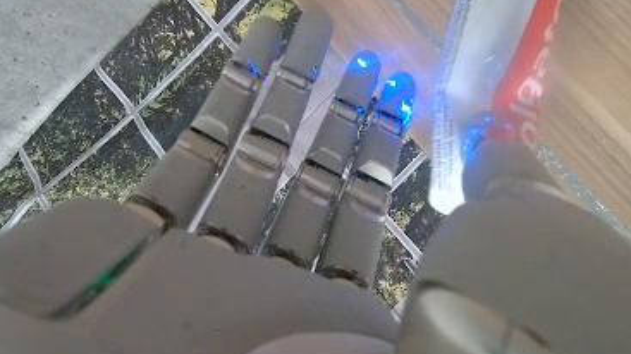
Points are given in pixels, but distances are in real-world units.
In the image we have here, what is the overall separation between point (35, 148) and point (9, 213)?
0.362ft

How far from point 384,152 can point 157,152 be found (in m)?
0.572

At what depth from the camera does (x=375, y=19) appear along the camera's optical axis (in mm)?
410

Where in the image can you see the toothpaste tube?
(520,7)

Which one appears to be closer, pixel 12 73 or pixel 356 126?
pixel 356 126

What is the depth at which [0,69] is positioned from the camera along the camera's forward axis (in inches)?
22.45

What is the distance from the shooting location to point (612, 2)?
181 mm

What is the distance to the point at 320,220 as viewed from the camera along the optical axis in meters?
0.118

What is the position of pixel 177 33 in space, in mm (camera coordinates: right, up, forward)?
(-241, 232, 663)

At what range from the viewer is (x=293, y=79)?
13.3 cm

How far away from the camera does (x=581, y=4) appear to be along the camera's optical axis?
0.195 meters

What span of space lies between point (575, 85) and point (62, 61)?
713 mm

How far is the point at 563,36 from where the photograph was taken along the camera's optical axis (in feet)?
0.720

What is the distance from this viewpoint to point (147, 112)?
651mm

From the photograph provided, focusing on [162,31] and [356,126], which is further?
[162,31]

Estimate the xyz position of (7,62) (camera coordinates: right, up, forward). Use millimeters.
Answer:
(-464, 160, 569)

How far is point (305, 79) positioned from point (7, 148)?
771 millimetres

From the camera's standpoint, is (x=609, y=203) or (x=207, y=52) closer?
(x=609, y=203)
